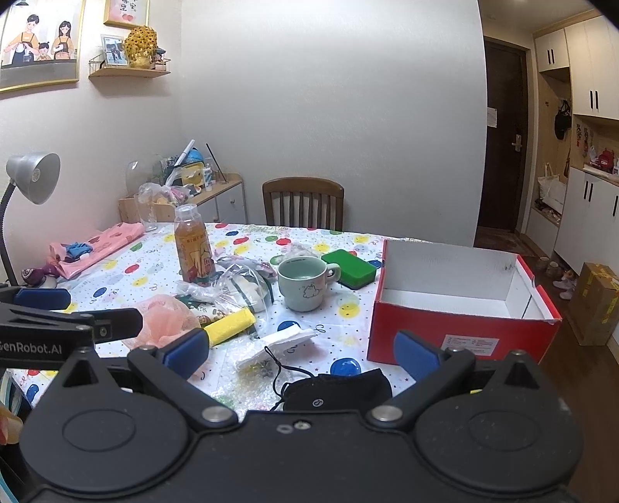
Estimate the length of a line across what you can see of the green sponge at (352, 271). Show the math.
Real size ≈ 11.7 cm
Opposite edges: (322, 255), (371, 282)
Size in the image = sqrt((371 - 322)^2 + (282 - 255)^2) = 56 px
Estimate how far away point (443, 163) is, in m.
1.203
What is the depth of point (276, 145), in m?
1.367
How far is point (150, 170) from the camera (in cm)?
114.7
